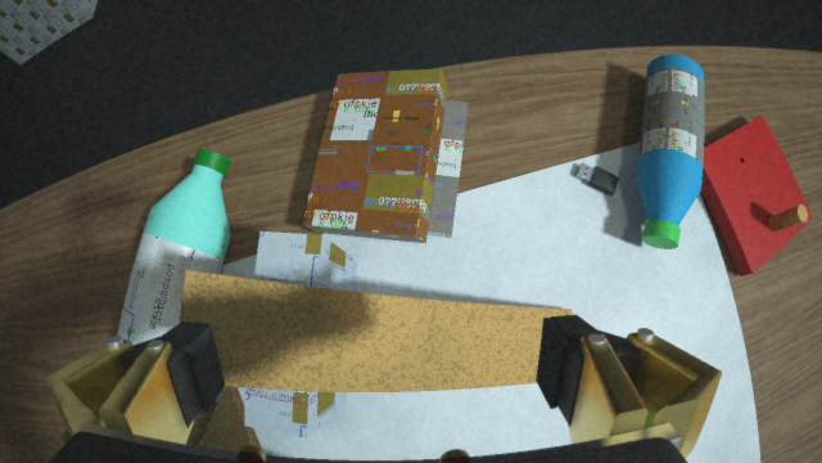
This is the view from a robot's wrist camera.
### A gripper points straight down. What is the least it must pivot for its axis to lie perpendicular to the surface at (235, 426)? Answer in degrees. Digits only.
49

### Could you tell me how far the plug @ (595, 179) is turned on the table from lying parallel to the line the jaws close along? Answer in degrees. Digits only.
27

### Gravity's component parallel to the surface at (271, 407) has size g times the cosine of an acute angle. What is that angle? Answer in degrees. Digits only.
90

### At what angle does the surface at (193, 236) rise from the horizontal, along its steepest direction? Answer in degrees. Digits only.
44

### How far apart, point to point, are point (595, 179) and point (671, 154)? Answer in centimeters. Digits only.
6.6

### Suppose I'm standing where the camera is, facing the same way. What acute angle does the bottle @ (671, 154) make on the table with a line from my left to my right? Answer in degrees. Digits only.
71

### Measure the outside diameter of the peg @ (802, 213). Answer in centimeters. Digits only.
1.6

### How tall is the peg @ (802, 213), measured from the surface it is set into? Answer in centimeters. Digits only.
4.1

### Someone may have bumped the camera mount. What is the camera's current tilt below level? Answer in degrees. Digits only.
77

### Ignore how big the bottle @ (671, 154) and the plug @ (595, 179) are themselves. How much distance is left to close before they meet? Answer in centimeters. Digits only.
1.4

